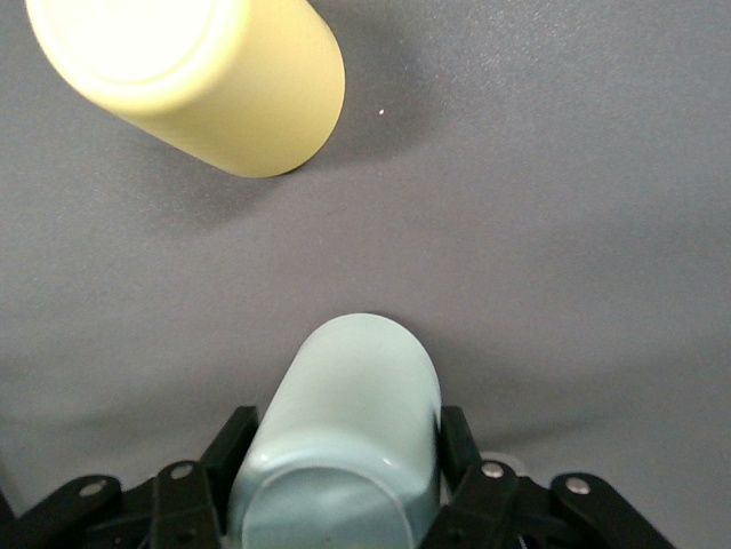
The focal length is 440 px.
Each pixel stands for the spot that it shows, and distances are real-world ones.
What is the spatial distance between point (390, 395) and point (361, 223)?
83 mm

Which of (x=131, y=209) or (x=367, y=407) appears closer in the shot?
(x=367, y=407)

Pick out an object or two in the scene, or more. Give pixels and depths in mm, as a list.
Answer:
- yellow cup (216, 86): 108 mm
- pale green cup (355, 394): 127 mm

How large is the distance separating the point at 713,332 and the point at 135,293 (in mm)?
253

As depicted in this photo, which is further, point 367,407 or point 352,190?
point 352,190

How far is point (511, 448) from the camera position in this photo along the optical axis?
198 millimetres

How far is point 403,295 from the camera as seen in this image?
192 mm

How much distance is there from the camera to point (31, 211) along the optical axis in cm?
20.0

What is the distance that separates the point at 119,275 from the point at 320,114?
119 mm

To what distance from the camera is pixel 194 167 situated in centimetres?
19.2

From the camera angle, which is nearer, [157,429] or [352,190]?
[352,190]

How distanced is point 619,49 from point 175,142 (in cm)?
17.0

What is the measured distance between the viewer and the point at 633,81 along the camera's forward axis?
0.174 m

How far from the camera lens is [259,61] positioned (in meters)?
0.114

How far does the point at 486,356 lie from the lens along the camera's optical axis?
193 millimetres

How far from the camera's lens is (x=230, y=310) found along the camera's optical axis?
0.654 feet

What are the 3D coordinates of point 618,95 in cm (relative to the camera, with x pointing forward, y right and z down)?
(17.5, 10.0, -7.2)

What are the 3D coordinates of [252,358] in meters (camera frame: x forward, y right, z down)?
(0.202, -0.053, 0.038)
